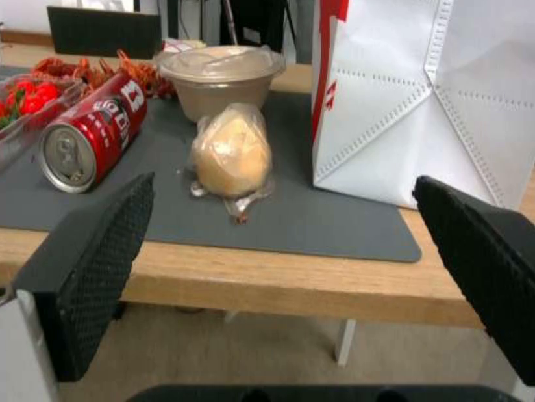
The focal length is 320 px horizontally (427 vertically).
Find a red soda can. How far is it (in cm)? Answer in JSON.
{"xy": [86, 140], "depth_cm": 28.3}
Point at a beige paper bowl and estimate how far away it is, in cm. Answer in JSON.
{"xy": [204, 85], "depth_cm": 37.7}
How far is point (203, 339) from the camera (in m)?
1.075
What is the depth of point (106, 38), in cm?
72.0
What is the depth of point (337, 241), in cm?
26.9
